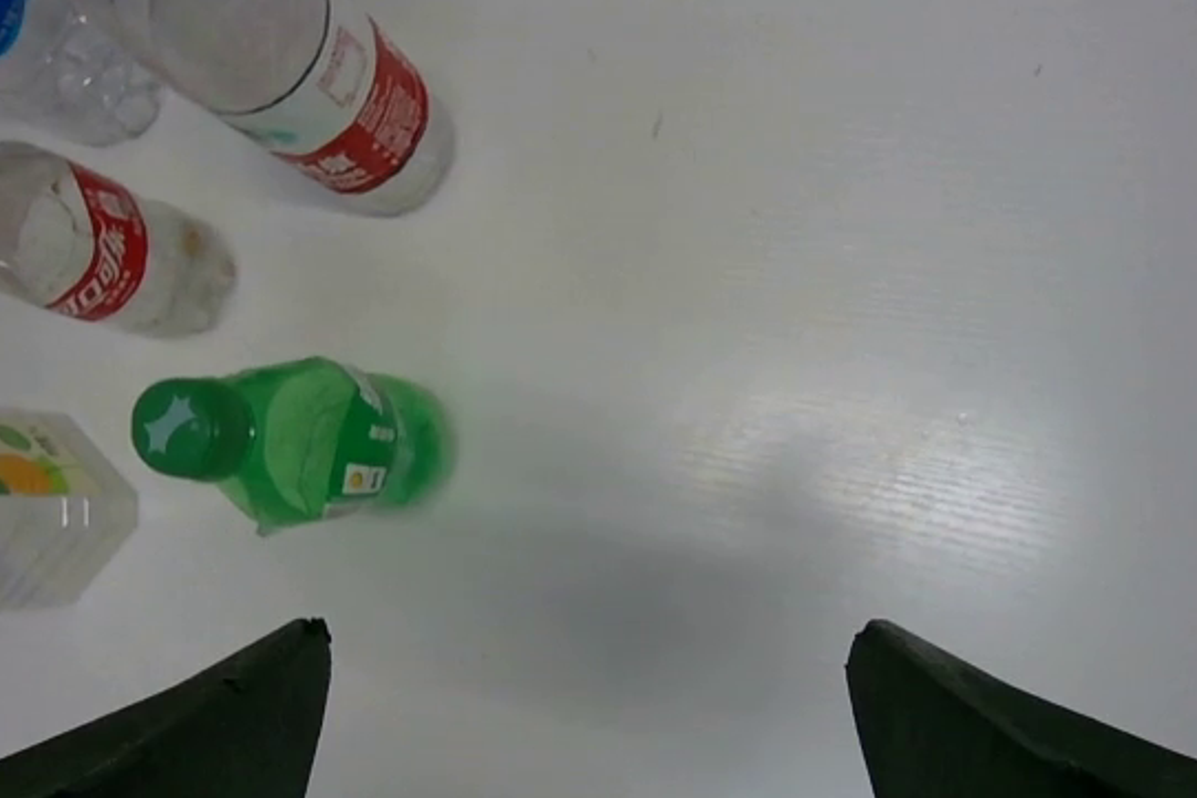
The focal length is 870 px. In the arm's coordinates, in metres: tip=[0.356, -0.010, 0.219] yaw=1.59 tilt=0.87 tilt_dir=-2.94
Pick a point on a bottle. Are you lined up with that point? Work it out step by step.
Bottle: pixel (16, 215)
Spot straight below the gripper: (709, 558)
Error right in the image ≈ -0.238 m
Error up in the image ≈ 0.130 m
Image right, in the arm's axes = (cos(yaw), sin(yaw)) = (cos(1.59), sin(1.59)) = (-0.019, 1.000)
Image up, in the arm's axes = (-sin(yaw), cos(yaw)) = (-1.000, -0.019)
Move = error right × image right + error up × image up = -0.238 × (-0.019, 1.000) + 0.130 × (-1.000, -0.019) = (-0.125, -0.240) m
New position = tip + move = (0.356, -0.010) + (-0.125, -0.240) = (0.231, -0.250) m
Distance to move = √((-0.125)² + (-0.240)²) = 0.271 m
Lined up (within 0.02 m)? 0.271 ≥ 0.02, so no
